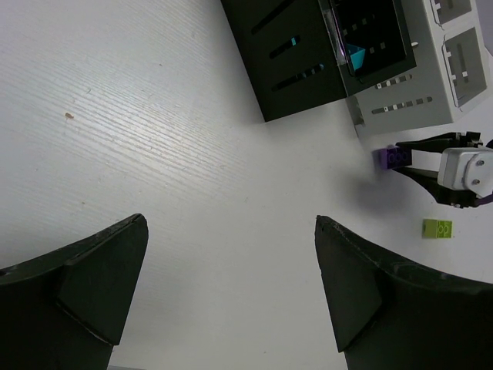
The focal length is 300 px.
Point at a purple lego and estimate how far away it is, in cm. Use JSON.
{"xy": [394, 157], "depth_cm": 45.2}
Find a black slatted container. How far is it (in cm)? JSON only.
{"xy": [295, 42], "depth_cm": 27.5}
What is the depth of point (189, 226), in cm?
32.5
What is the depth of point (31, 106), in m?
0.257
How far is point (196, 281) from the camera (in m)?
0.329
